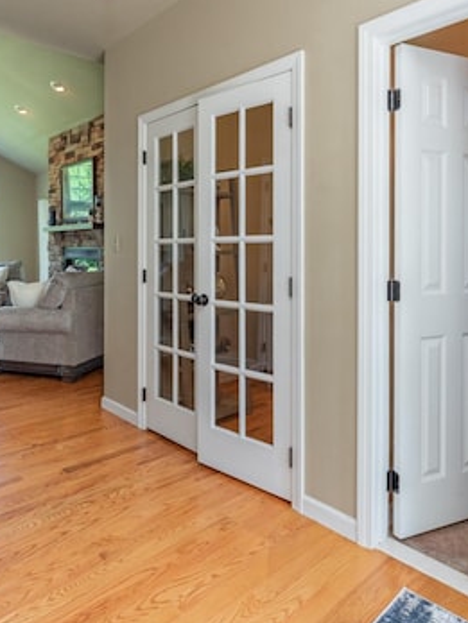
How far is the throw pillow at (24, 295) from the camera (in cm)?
497.3
